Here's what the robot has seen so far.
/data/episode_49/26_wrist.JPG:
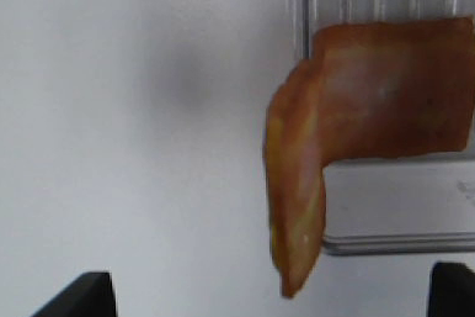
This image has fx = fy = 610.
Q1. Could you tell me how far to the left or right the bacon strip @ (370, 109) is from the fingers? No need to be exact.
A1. Right by 3 cm

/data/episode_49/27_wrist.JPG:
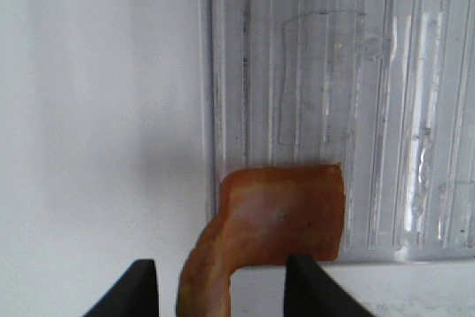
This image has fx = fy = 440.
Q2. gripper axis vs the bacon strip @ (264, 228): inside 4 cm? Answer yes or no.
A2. Yes

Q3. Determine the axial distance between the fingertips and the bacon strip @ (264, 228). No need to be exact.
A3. 6 cm

